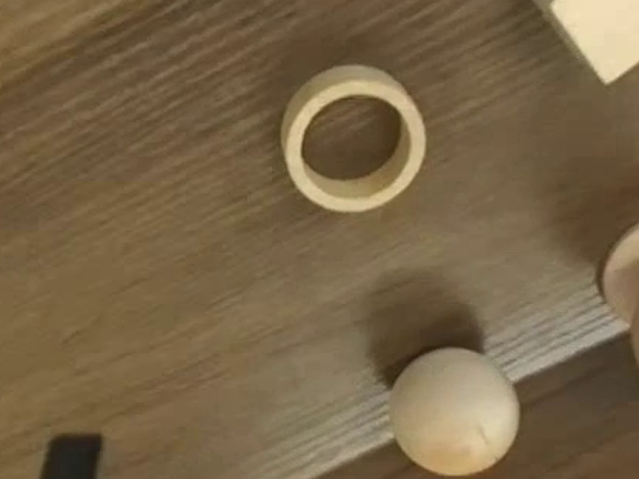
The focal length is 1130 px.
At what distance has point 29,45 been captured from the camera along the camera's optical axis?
32.5 centimetres

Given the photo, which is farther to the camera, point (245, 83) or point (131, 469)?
point (131, 469)

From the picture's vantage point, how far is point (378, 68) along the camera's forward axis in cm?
34.0

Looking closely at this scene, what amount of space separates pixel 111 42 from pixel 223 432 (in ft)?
0.465

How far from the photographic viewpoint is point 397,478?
0.407 meters

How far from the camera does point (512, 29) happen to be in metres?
0.339

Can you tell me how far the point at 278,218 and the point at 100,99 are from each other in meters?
0.067

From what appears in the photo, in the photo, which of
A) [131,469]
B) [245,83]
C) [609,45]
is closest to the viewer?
[609,45]

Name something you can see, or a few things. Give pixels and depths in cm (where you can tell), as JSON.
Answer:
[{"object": "wooden sphere", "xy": [453, 410], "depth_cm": 35.3}, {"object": "wooden ring", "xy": [352, 138]}]

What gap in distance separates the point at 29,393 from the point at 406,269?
134mm

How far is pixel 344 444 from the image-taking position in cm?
39.7

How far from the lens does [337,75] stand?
331mm

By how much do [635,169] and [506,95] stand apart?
0.050 metres

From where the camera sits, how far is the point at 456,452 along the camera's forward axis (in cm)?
35.5

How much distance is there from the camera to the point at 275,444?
394mm

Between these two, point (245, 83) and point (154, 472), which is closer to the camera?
point (245, 83)

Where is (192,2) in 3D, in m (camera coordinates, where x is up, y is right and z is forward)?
(0.067, -0.037, 0.326)

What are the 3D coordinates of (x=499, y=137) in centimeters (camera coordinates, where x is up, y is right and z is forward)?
(3.0, 5.4, 35.3)
